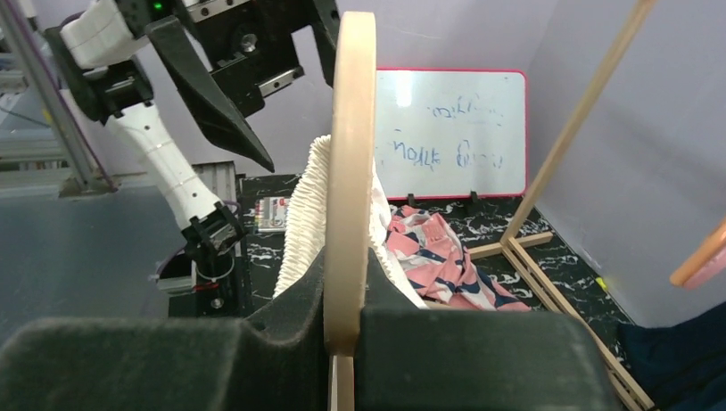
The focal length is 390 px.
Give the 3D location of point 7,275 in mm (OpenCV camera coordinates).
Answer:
(-608, 121, 662)

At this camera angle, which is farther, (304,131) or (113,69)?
(304,131)

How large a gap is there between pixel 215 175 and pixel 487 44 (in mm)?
709

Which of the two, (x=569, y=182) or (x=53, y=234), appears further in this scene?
(x=569, y=182)

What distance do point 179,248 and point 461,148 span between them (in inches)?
25.25

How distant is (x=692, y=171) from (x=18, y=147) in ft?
4.462

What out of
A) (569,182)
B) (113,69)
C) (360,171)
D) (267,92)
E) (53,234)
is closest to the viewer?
(360,171)

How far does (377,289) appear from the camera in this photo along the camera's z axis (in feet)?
0.314

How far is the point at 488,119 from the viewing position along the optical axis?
906mm

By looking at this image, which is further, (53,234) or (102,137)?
(102,137)

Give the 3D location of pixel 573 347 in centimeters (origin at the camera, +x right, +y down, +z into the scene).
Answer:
(1.8, 1.2, 3.2)

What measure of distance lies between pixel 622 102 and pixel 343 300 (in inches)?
35.32

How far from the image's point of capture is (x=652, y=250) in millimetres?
731

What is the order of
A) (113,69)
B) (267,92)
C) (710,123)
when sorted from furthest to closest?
1. (710,123)
2. (113,69)
3. (267,92)

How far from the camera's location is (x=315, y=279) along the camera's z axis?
0.339 feet

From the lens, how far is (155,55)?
743 mm

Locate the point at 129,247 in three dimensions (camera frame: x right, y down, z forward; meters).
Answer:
(-0.444, 0.080, 0.736)

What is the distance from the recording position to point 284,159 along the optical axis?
3.193ft

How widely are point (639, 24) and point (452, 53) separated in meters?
0.427

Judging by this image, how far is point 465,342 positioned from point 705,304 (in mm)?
864

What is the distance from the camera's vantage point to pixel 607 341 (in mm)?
707

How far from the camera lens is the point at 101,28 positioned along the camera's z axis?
0.451 meters

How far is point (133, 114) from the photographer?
562mm
